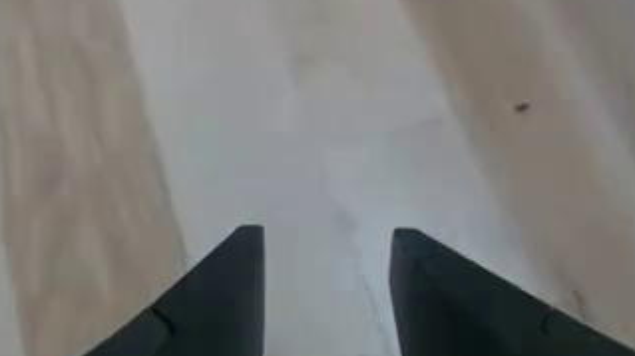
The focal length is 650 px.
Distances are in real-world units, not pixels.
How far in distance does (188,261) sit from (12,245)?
4.7cm

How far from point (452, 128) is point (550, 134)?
1.14 inches

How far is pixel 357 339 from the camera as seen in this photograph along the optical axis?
0.169 metres

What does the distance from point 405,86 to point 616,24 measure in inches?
2.90

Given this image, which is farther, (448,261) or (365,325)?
(365,325)

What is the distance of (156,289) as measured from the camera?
16.8cm

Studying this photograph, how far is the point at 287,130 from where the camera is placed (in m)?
0.187

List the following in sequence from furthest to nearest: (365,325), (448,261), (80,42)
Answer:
1. (80,42)
2. (365,325)
3. (448,261)

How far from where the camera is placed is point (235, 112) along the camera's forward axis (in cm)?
18.8

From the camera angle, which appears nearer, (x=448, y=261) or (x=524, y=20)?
(x=448, y=261)

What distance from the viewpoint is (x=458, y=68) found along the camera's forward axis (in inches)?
7.86

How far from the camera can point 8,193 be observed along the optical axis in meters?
0.173

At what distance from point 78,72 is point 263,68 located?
5.6cm

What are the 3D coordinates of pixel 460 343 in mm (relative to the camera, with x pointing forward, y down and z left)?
(79, 19, -17)

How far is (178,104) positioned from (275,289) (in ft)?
0.200

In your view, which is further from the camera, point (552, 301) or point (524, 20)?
point (524, 20)

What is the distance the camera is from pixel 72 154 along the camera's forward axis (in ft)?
0.586

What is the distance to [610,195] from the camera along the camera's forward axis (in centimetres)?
19.0

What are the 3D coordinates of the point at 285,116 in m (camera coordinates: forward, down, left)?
(0.189, -0.018, 0.010)

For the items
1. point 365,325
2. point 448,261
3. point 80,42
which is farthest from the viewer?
point 80,42

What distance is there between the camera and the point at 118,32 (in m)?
0.193

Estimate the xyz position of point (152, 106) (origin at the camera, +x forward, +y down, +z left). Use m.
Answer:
(0.186, -0.021, 0.049)
